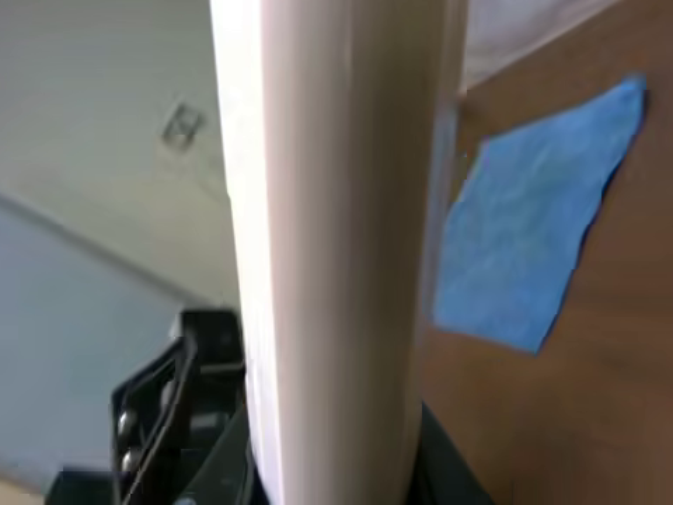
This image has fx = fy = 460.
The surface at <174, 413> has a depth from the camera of 225 mm.
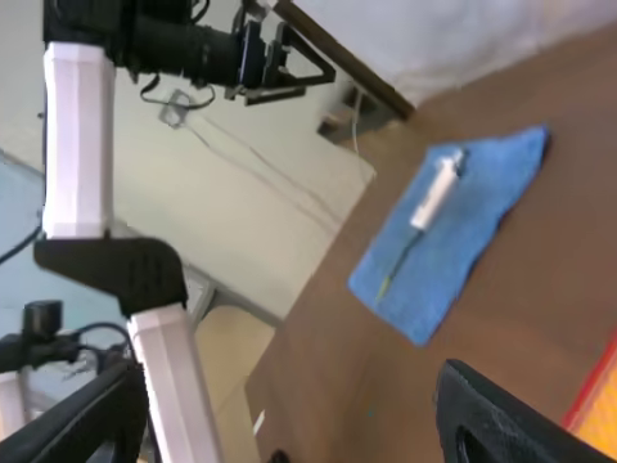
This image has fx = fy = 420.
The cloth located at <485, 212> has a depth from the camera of 553 mm.
